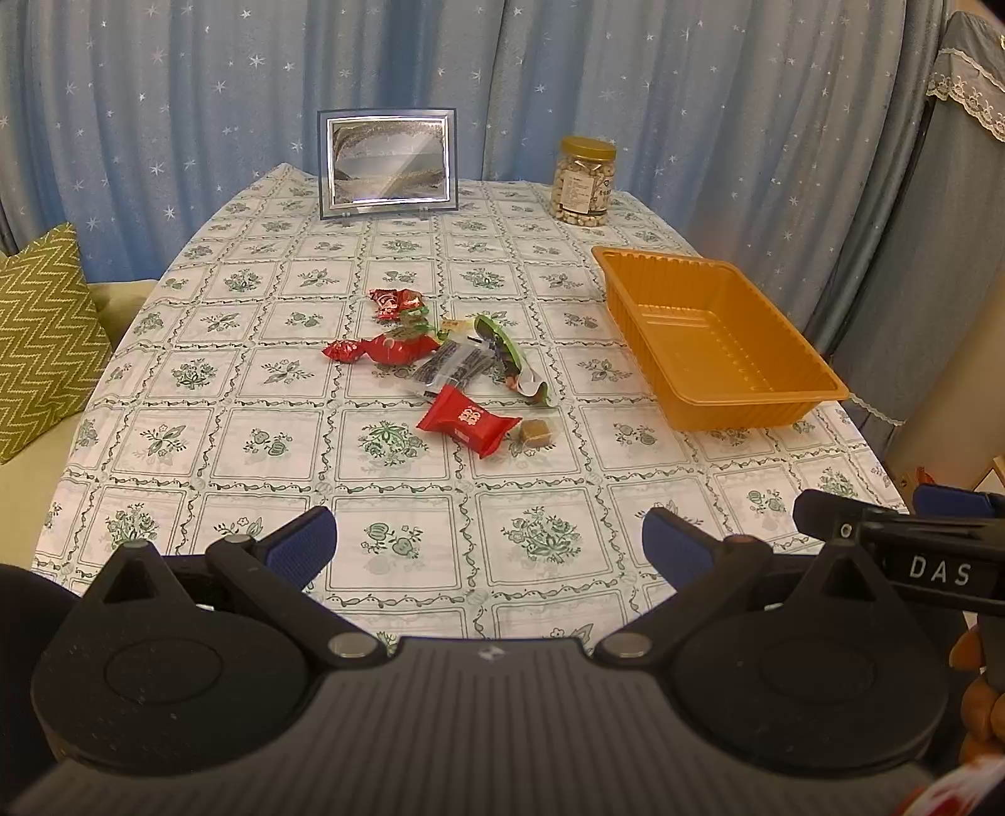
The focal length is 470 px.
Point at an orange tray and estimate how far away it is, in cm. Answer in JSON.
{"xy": [720, 358], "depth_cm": 49.2}
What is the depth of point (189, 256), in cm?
54.5
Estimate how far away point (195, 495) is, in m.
0.293
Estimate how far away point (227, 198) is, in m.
0.860
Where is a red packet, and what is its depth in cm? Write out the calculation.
Location: (458, 417)
Endpoints: (431, 405), (501, 439)
Size in pixels = √((501 − 431)² + (439 − 405)²) = 78 px
Real size ≈ 6.0 cm
Distance = focal length × real size ÷ size in pixels = 470 × 6.0 ÷ 78 = 36.2 cm
